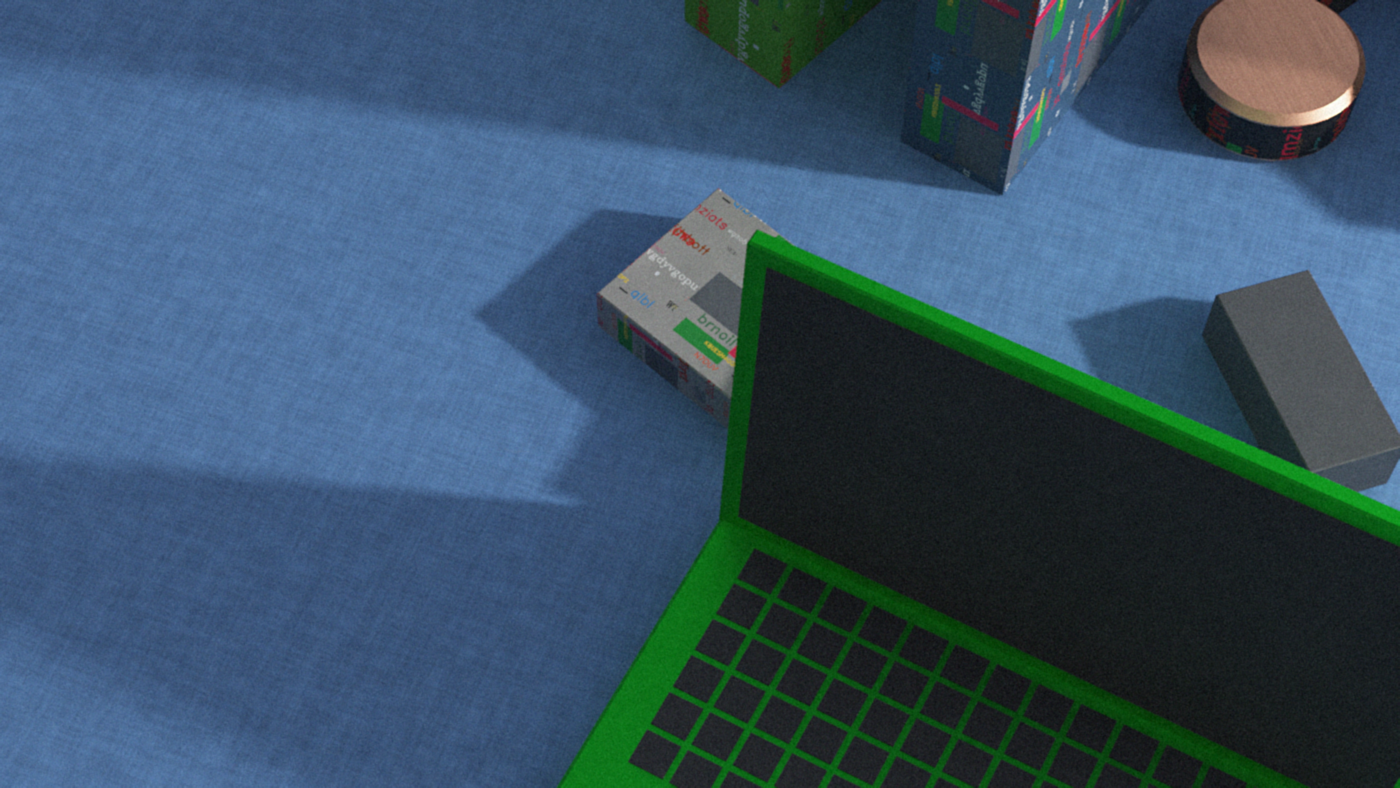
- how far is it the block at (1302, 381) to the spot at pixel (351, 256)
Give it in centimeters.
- 43.7cm
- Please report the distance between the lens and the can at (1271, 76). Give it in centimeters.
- 110.2cm
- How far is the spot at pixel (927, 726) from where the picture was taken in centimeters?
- 95.0cm
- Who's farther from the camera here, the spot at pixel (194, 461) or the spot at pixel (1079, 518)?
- the spot at pixel (194, 461)
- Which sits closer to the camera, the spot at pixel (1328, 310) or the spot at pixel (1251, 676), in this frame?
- the spot at pixel (1251, 676)
